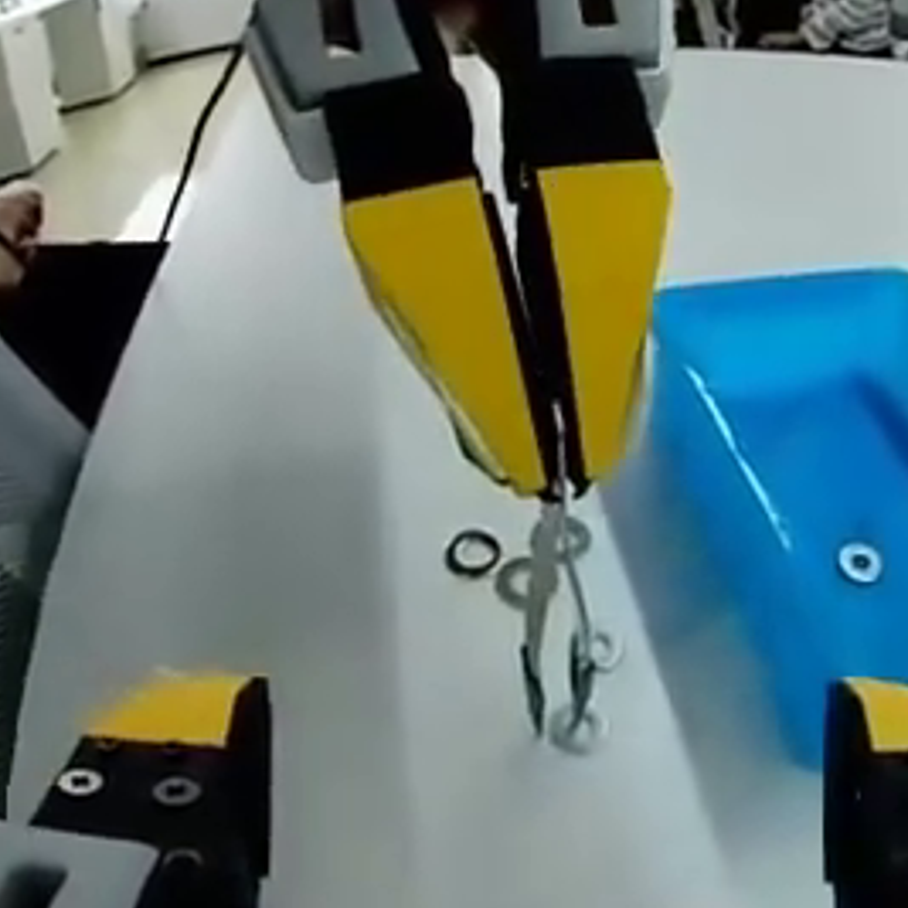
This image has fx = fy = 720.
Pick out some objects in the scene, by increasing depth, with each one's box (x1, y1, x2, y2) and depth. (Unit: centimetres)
1. metal washer: [551, 704, 609, 755], 17.8 cm
2. black rubber ring: [445, 527, 503, 578], 22.7 cm

